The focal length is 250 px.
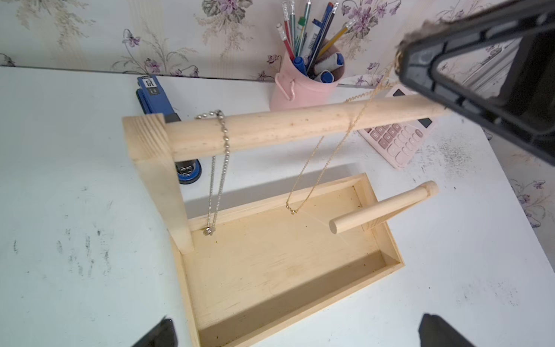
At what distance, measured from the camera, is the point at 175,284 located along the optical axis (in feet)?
1.029

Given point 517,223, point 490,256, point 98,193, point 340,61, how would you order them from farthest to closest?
point 517,223, point 490,256, point 340,61, point 98,193

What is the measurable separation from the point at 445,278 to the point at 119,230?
0.506 metres

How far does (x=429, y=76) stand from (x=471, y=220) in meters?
0.515

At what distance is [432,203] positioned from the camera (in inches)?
18.37

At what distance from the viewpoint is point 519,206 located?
531mm

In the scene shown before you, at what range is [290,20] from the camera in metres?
0.354

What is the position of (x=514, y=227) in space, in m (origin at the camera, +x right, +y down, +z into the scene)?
(0.525, 0.111, 0.499)

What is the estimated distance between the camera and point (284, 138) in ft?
0.471

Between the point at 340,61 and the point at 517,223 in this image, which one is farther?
the point at 517,223

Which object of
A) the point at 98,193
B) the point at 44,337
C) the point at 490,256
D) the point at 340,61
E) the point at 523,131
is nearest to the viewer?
the point at 523,131

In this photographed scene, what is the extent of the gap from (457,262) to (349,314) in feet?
0.802

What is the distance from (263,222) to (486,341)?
421 millimetres

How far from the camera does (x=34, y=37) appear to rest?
0.367m

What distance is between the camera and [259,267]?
0.342 meters

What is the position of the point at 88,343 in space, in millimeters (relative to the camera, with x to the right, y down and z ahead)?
(-195, 167, 275)

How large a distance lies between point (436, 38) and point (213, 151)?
0.112m

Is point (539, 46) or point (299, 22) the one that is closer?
point (539, 46)

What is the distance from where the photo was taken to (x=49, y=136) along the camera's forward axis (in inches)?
13.85

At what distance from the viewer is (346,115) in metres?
0.156

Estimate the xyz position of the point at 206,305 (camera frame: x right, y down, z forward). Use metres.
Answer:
(-0.085, 0.152, 0.309)

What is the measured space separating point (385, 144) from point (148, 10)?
0.427 metres

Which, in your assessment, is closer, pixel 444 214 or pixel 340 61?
pixel 340 61
